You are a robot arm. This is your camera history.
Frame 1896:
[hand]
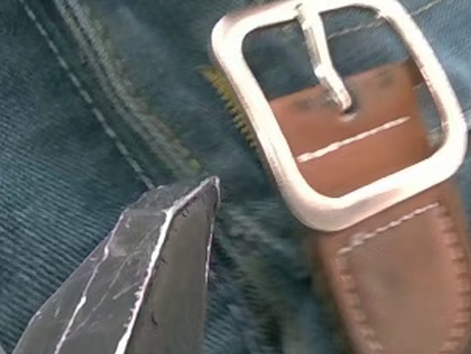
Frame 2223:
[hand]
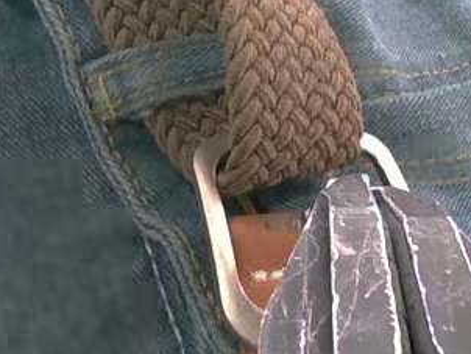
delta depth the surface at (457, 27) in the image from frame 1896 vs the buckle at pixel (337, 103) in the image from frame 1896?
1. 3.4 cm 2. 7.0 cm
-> 1
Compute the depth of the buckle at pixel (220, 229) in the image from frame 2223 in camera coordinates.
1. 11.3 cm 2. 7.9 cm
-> 1
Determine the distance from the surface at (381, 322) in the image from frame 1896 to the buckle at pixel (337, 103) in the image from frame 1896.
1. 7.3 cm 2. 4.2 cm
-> 2
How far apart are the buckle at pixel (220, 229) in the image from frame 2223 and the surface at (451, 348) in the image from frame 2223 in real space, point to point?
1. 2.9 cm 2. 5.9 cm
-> 2
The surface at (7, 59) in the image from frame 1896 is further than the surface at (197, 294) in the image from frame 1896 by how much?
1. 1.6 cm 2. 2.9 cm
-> 2
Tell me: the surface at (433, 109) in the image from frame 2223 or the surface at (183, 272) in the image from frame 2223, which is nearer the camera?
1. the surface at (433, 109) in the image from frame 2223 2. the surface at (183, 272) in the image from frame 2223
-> 2
